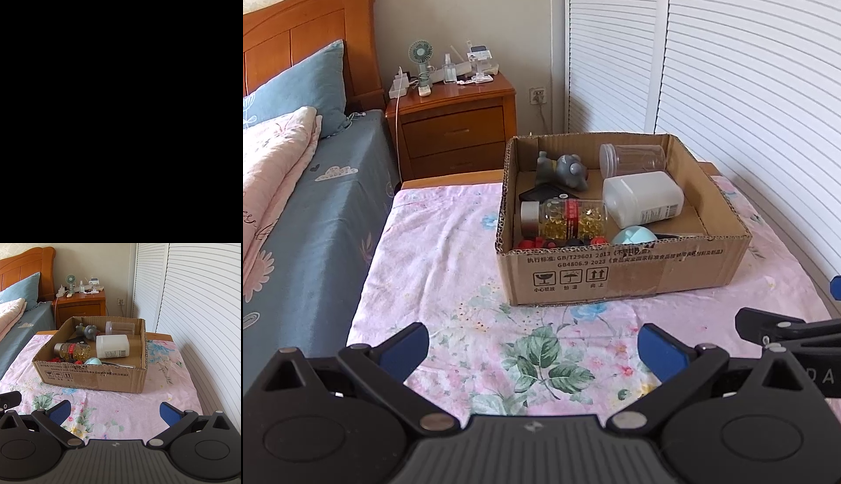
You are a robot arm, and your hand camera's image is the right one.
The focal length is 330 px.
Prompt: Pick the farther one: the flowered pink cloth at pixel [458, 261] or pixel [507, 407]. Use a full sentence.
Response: Between the flowered pink cloth at pixel [458, 261] and pixel [507, 407], the greater distance from the camera belongs to the flowered pink cloth at pixel [458, 261].

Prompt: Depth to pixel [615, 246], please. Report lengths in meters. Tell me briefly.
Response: Looking through the camera, pixel [615, 246] is about 0.275 meters away.

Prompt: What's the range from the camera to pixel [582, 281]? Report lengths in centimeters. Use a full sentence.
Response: From the viewpoint of this photo, pixel [582, 281] is 30.2 centimeters away.

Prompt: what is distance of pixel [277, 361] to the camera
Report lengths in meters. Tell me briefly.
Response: The depth of pixel [277, 361] is 0.066 meters.

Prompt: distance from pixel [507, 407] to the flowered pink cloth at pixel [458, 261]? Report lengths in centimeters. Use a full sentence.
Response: Measured in 3D, the distance from pixel [507, 407] to the flowered pink cloth at pixel [458, 261] is 18.3 centimeters.

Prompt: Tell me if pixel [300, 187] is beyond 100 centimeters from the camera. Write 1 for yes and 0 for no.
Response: 0

